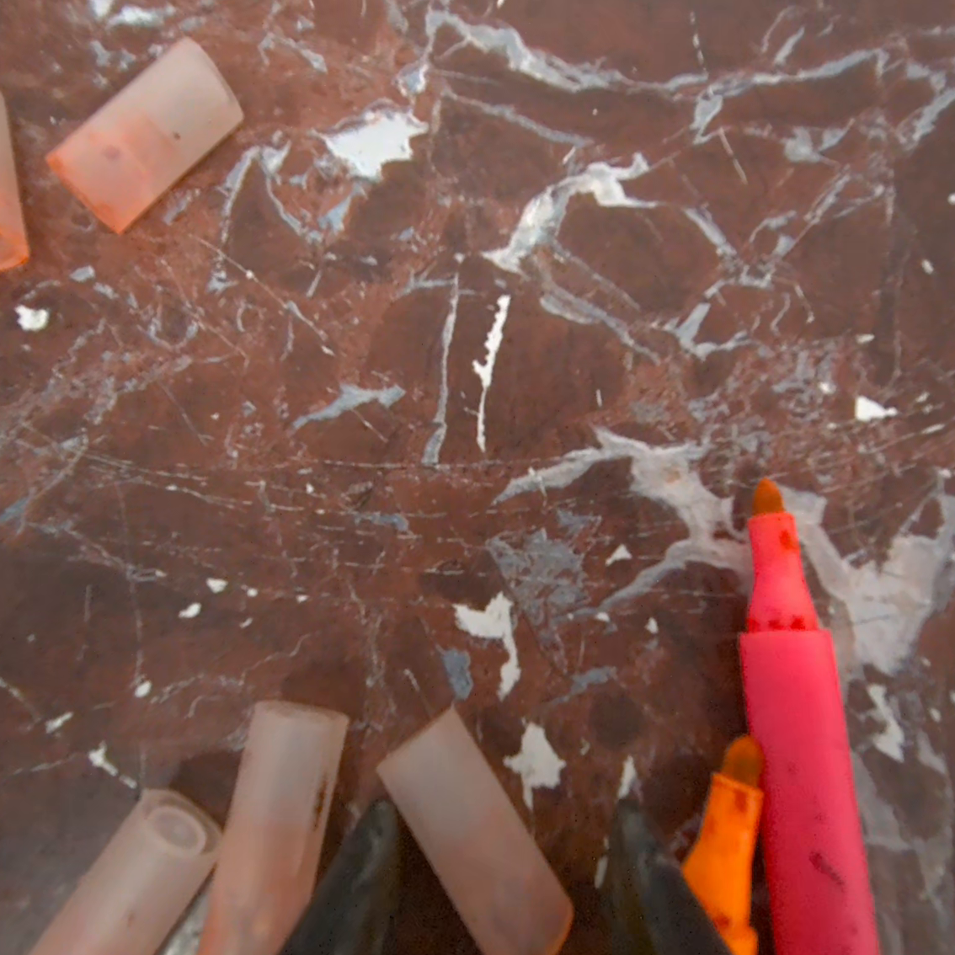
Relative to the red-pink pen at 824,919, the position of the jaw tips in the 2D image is higher.
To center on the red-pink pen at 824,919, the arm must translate right.
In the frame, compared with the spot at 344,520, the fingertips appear lower.
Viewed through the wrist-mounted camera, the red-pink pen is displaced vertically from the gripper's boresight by 0.2 inches down.
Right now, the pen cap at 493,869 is 0.3 inches from the gripper tips.
